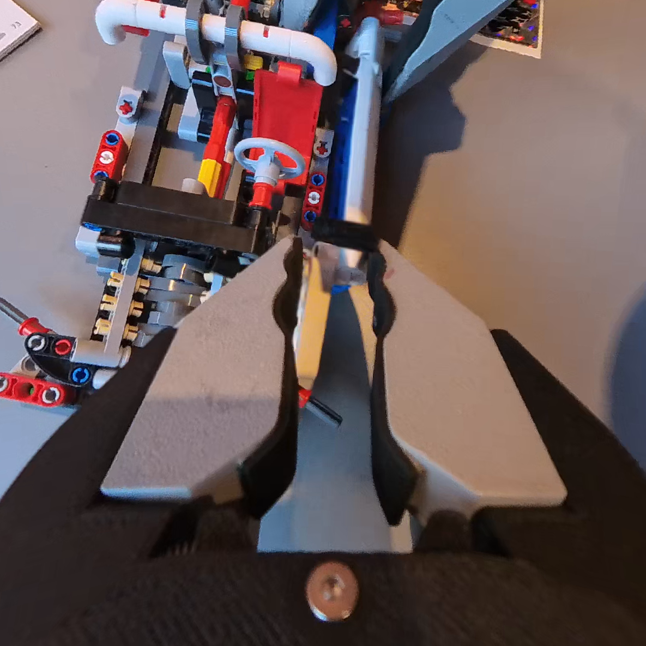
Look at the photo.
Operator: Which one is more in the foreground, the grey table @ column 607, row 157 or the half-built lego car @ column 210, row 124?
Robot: half-built lego car
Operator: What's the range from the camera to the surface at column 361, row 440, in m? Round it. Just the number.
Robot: 0.18
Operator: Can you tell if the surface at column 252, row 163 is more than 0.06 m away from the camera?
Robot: Yes
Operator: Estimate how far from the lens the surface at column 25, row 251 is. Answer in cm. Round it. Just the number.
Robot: 18
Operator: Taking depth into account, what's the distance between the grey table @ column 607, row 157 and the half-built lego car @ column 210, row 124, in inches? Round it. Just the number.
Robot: 8
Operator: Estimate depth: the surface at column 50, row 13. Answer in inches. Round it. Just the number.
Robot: 8
